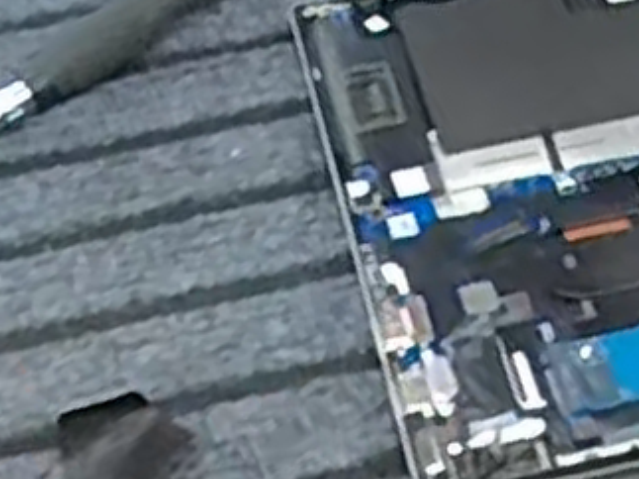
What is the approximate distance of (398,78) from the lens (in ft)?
1.48

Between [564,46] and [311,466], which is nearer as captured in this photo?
[311,466]

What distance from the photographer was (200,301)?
422 millimetres

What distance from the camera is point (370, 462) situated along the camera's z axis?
1.259 feet

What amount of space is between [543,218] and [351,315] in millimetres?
67

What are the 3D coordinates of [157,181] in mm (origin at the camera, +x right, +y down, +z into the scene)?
(-55, -20, 454)

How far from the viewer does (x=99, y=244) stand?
0.44 meters

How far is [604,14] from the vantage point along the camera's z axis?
472 mm

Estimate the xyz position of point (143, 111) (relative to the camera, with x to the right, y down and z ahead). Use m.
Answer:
(-0.062, -0.046, 0.474)

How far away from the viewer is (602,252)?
0.41m

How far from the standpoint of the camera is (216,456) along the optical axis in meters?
0.39

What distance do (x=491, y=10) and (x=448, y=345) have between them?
141mm

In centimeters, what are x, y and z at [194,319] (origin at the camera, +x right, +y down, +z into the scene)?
(-3.8, 2.4, 41.8)

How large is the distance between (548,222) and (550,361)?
0.161 feet

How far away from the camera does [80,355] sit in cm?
41.5

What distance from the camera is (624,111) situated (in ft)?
1.49

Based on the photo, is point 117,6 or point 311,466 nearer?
point 311,466

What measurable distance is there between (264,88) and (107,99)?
0.06 metres

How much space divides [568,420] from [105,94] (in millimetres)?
208
